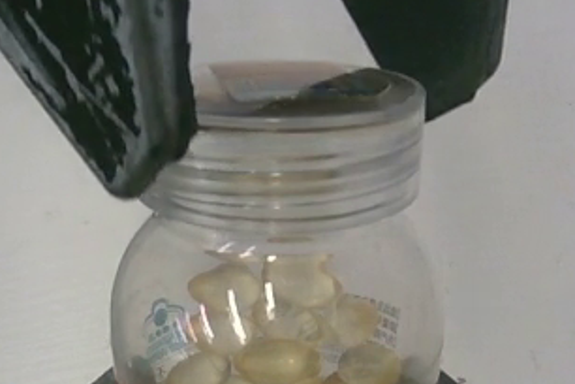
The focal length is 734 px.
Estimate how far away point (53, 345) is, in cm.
35.6
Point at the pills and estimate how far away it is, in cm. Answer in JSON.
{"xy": [256, 371], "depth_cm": 9.2}
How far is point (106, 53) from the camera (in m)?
0.071
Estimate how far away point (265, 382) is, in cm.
9.2
